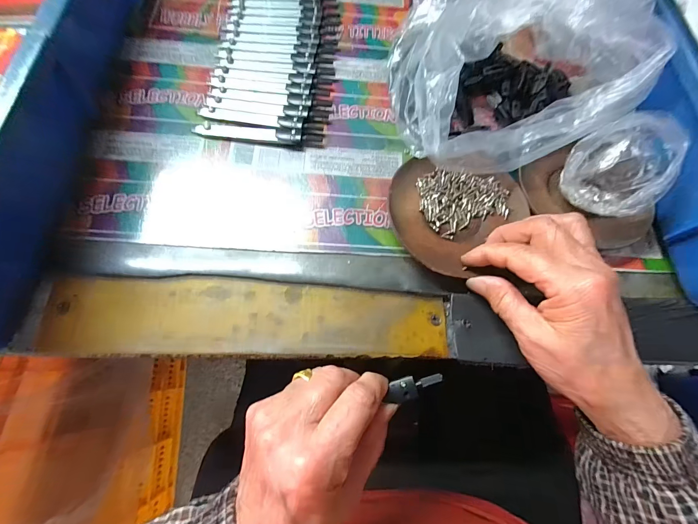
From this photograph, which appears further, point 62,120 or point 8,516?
point 8,516

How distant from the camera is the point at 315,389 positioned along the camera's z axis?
17.4 centimetres

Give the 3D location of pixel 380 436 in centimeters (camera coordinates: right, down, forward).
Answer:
(1.9, 10.4, 18.5)

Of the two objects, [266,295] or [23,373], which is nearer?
[266,295]

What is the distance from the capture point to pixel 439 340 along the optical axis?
23.3 centimetres

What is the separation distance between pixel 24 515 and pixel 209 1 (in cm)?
61.2

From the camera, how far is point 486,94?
0.312 m

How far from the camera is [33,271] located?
219mm

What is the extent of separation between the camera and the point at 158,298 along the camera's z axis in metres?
0.227

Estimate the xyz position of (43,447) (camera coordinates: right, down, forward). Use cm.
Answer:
(-37.6, 22.8, 38.2)

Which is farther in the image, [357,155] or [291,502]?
[357,155]

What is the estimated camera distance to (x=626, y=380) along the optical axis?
6.69 inches

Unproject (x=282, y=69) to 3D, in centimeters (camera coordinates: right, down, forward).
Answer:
(-6.4, -18.6, 30.0)

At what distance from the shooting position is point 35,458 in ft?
1.221

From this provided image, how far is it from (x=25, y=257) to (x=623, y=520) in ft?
1.397

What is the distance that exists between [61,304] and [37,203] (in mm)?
72

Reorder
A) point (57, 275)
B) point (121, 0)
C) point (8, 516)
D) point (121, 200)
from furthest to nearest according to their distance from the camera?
point (8, 516) > point (121, 0) > point (121, 200) > point (57, 275)

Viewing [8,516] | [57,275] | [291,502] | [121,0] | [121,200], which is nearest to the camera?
[291,502]

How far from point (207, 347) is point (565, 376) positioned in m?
0.230

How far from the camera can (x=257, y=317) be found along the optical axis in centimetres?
23.0

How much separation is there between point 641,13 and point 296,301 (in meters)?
0.353

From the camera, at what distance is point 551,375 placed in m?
0.188

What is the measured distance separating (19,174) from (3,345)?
112mm
